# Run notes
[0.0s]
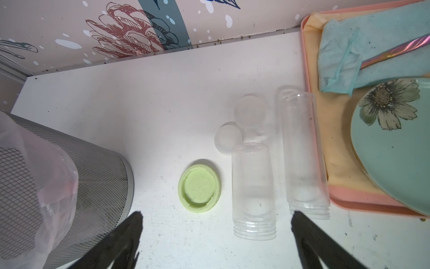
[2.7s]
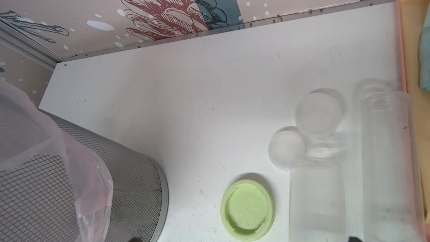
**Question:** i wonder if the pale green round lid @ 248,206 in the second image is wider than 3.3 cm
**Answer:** Yes

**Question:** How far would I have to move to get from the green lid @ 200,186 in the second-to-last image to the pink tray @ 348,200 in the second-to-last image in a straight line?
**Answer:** Around 24.1 cm.

